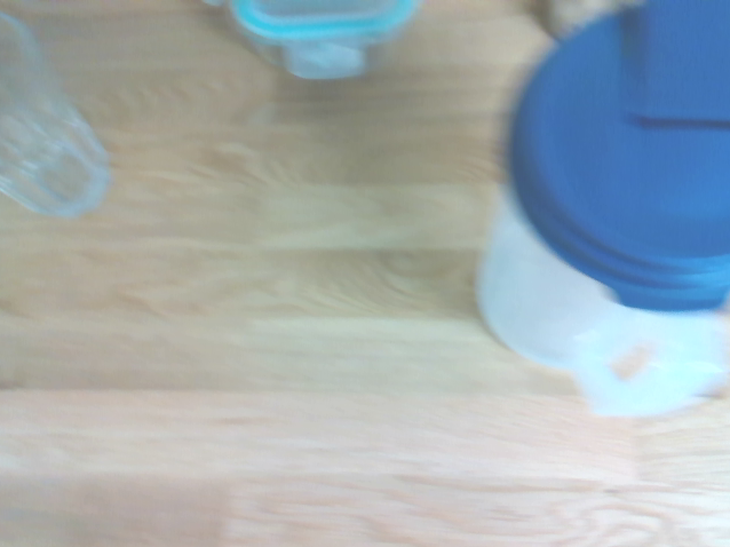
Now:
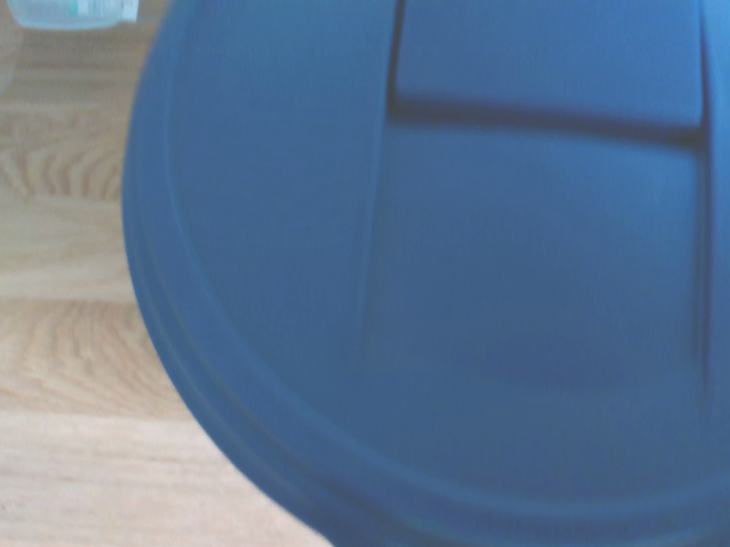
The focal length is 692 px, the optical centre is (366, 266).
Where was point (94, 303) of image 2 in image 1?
[343, 251]
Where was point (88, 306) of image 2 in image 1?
[339, 253]
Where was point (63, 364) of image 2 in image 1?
[328, 288]
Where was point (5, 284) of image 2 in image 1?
[286, 240]
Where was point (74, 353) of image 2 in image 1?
[334, 281]
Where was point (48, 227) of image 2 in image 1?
[308, 204]
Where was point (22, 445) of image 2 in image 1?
[309, 336]
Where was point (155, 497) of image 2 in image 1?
[394, 366]
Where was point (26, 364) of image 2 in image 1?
[306, 288]
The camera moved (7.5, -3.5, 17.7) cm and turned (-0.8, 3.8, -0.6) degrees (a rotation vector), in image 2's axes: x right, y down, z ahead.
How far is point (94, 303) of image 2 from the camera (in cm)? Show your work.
In image 1: (343, 251)
Lens distortion: small
With the camera's turn undone = (343, 251) rotated by (0.8, -3.8, 0.6) degrees = (297, 241)
Disparity in x = 297 − 94 = 203 px
Pixels from centre = 297 − 366 = -69 px
Depth = (focal length × move right − pixels from centre × move ahead) / disparity = (692 × 7.5 − (-69) × 17.7) / 203 = (5190 − (-1221.3)) / 203 = 6411.3 / 203 = 31.6 cm
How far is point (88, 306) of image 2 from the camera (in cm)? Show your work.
In image 1: (339, 253)
Lens distortion: small
With the camera's turn undone = (339, 253) rotated by (0.8, -3.8, 0.6) degrees = (293, 243)
Disparity in x = 293 − 88 = 205 px
Pixels from centre = 293 − 366 = -73 px
Depth = (focal length × move right − pixels from centre × move ahead) / disparity = (692 × 7.5 − (-73) × 17.7) / 205 = (5190 − (-1292.1)) / 205 = 6482.1 / 205 = 31.6 cm
